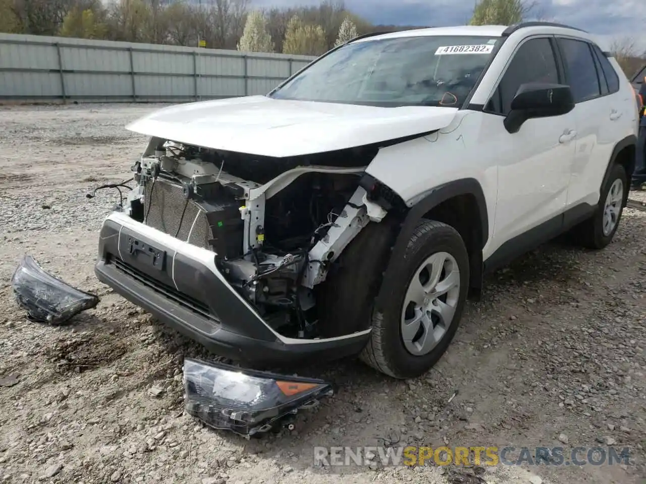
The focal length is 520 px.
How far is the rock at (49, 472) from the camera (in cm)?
226.8
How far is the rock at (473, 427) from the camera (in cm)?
265.4
